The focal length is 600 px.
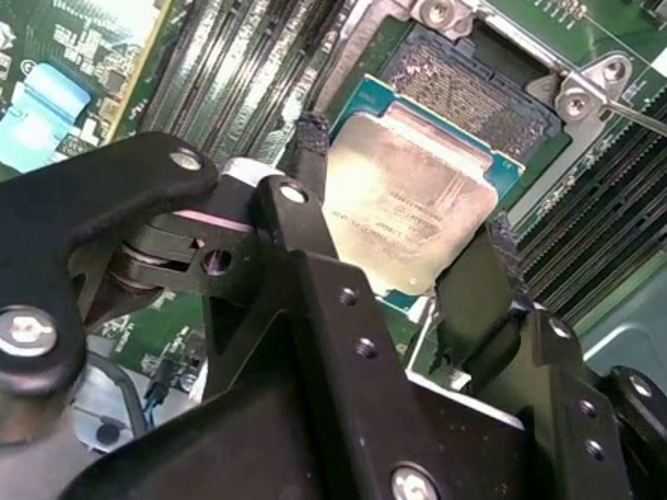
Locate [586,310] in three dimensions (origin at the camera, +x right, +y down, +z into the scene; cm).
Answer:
(8.9, 2.1, 20.7)

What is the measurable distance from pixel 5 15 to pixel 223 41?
60 millimetres

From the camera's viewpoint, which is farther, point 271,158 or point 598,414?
point 271,158

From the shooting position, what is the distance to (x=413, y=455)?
6.6 cm

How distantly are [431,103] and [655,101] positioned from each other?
6.4cm

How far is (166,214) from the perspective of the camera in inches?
3.87

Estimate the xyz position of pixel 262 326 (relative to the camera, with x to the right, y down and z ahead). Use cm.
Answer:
(-1.1, 1.2, 9.2)

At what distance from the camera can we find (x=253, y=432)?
0.067 m

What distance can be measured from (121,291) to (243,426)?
0.044 metres

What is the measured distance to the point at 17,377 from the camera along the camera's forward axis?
0.190 feet

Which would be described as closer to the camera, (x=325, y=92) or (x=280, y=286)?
(x=280, y=286)

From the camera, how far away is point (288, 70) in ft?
0.537

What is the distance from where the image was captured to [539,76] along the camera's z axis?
0.527 ft

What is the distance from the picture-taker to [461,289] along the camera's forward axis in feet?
0.480

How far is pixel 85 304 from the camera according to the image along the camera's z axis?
0.303 ft

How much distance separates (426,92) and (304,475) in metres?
0.124

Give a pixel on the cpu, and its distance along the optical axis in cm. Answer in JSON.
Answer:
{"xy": [410, 196], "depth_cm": 14.3}

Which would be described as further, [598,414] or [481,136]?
[481,136]
